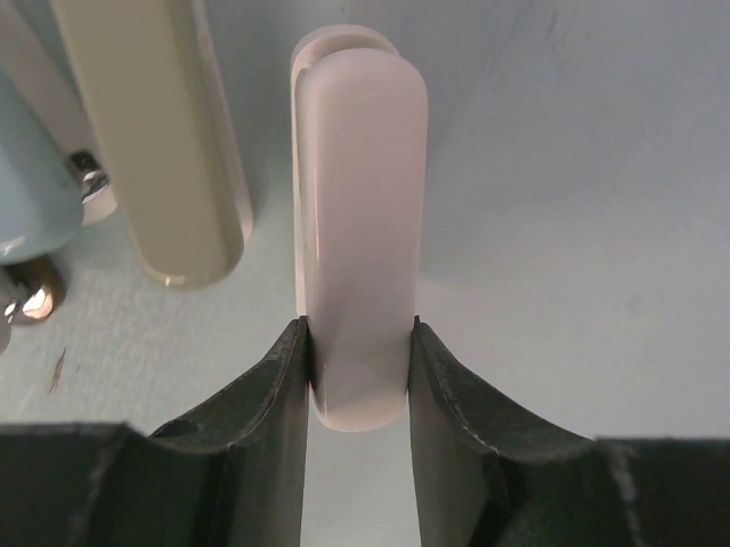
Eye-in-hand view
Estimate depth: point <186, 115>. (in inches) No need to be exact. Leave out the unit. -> 5
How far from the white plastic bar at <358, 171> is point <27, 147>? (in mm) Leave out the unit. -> 80
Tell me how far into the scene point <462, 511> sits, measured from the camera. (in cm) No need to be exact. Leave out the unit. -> 6
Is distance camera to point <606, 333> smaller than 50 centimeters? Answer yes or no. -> yes
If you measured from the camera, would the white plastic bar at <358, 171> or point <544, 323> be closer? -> white plastic bar at <358, 171>
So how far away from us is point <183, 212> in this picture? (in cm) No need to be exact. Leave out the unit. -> 13
